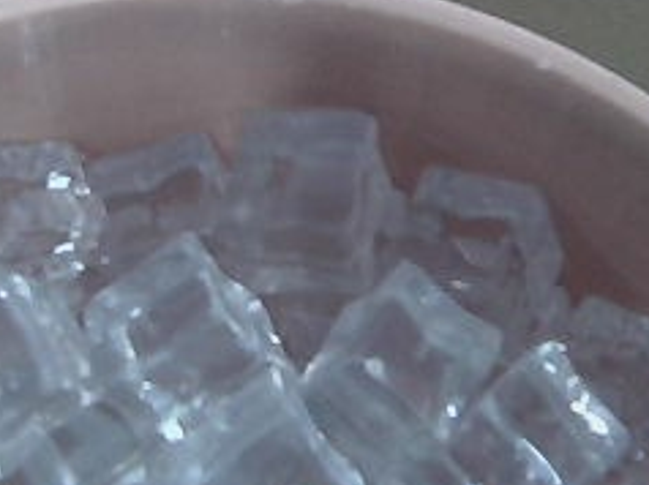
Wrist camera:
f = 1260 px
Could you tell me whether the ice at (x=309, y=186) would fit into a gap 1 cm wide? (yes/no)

no

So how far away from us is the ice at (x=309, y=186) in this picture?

about 20.1 cm

